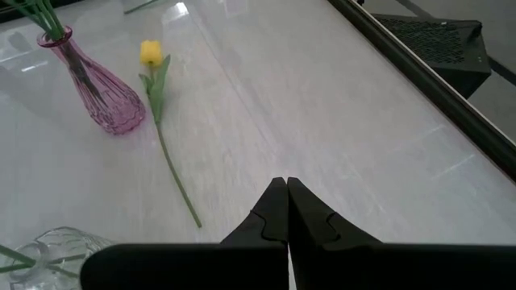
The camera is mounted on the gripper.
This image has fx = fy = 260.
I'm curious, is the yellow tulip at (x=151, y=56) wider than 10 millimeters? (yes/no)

yes

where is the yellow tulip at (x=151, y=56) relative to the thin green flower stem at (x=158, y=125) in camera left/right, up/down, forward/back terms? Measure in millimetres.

left 29 millimeters / up 117 millimeters / forward 42 millimeters

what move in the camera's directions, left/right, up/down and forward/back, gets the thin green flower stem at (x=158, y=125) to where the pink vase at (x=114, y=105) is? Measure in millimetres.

left 47 millimeters / up 25 millimeters / back 35 millimeters

